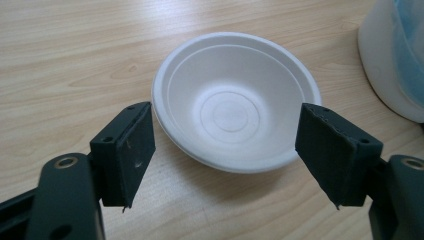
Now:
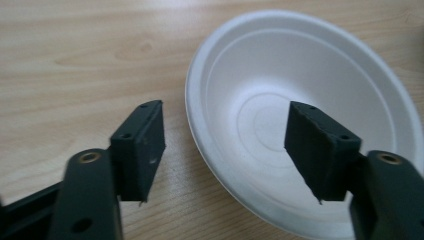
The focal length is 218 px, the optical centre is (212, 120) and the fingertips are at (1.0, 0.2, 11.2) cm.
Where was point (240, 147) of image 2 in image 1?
[203, 132]
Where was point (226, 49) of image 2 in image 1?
[182, 63]
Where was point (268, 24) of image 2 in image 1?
[213, 42]
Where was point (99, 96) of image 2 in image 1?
[100, 105]
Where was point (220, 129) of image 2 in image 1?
[186, 120]
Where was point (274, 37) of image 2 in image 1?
[220, 50]
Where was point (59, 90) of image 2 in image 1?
[72, 103]
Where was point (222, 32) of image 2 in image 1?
[178, 51]
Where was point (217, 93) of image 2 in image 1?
[181, 94]
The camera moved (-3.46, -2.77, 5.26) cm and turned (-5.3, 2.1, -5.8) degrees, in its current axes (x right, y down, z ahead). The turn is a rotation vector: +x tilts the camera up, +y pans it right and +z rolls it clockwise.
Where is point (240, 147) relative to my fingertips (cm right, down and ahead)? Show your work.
Match in image 1: (203, 132)
Lens distortion: small
Corrected for the turn = (203, 132) rotated by (5.3, -2.1, 5.8) degrees = (195, 110)
Shift in x = 195 - 240 = -45 px
Pixels from centre = 195 - 212 = -17 px
Depth = (focal length * move right - pixels from centre * move ahead) / shift = (218 * (-3.46) - (-17) * 5.26) / (-45) = (-754.28 - (-89.42)) / (-45) = -664.86 / (-45) = 14.8 cm
Right of the camera = (x - centre x) * depth / focal length = (240 - 212) * 14.8 / 218 = 1.9 cm
Down from the camera = (y - centre y) * depth / focal length = (147 - 120) * 14.8 / 218 = 1.8 cm
Offset = (right, down, depth) - fingertips = (1.9, 1.8, 14.8) - (1.0, 0.2, 11.2) = (0.9, 1.6, 3.6) cm
Would the fingertips close on that exact spot? no
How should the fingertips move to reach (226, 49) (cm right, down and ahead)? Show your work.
Match in image 1: (182, 63)
Lens distortion: small
Corrected for the turn = (182, 63) rotated by (5.3, -2.1, 5.8) degrees = (180, 37)
Shift in x = 180 - 226 = -46 px
Pixels from centre = 180 - 212 = -32 px
Depth = (focal length * move right - pixels from centre * move ahead) / shift = (218 * (-3.46) - (-32) * 5.26) / (-46) = (-754.28 - (-168.32)) / (-46) = -585.96 / (-46) = 12.7 cm
Right of the camera = (x - centre x) * depth / focal length = (226 - 212) * 12.7 / 218 = 0.8 cm
Down from the camera = (y - centre y) * depth / focal length = (49 - 120) * 12.7 / 218 = -4.1 cm
Offset = (right, down, depth) - fingertips = (0.8, -4.1, 12.7) - (1.0, 0.2, 11.2) = (-0.2, -4.3, 1.5) cm
Would the fingertips close on that exact spot? no
